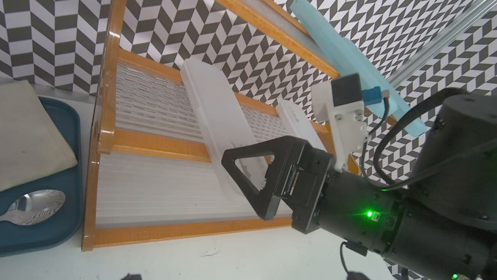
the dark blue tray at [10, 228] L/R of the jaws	Left.
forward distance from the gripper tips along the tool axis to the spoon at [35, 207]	136 millimetres.
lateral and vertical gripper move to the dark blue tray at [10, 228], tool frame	Left: 251 millimetres, down: 88 millimetres.
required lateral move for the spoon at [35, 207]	Left.
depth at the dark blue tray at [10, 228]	240 millimetres.
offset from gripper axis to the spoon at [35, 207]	Left: 232 millimetres, down: 75 millimetres.
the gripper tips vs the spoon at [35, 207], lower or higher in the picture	Lower.
